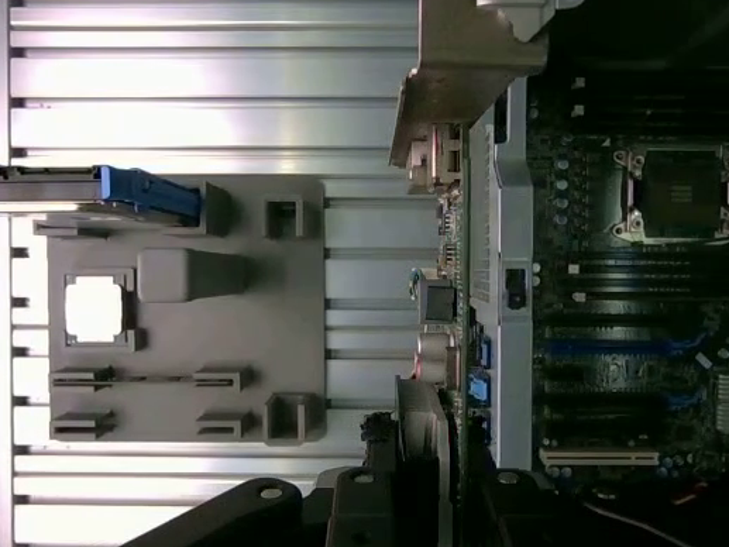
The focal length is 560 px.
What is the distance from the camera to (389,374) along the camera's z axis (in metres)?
0.438

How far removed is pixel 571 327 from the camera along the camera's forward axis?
1.343 ft

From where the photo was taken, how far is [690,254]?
15.88 inches

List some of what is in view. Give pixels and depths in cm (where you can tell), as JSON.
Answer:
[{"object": "gpu", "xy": [454, 255]}, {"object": "motherboard", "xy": [677, 299], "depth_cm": 40.5}]

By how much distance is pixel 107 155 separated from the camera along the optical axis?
453mm

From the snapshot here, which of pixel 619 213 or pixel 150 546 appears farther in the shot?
pixel 619 213

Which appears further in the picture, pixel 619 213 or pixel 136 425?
pixel 136 425

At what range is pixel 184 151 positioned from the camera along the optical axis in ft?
1.470

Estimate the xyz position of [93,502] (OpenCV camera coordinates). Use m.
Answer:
(-0.220, 0.187, 0.458)

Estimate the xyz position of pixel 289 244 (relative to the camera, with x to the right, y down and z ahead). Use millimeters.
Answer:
(-58, -22, 437)

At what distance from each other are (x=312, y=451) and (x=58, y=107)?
0.343 metres

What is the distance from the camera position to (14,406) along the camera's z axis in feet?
1.511

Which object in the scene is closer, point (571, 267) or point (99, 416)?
point (571, 267)

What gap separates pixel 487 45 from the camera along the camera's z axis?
105 mm

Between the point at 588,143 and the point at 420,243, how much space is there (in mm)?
147

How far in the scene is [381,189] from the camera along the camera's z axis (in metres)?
0.436

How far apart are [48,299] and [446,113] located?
0.421 m

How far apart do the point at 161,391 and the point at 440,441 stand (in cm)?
36.3
